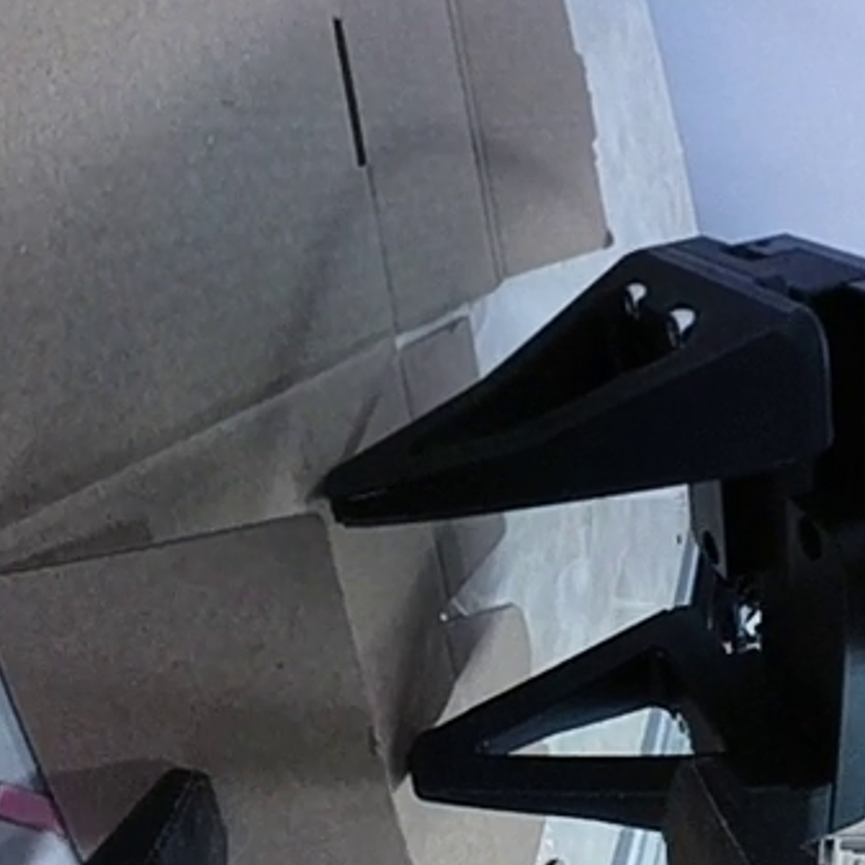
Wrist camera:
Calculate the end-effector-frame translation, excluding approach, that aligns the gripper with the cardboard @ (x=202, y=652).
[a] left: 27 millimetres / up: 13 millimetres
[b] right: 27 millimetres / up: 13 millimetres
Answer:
[a]
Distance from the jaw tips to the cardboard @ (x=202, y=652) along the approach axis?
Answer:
11 millimetres.
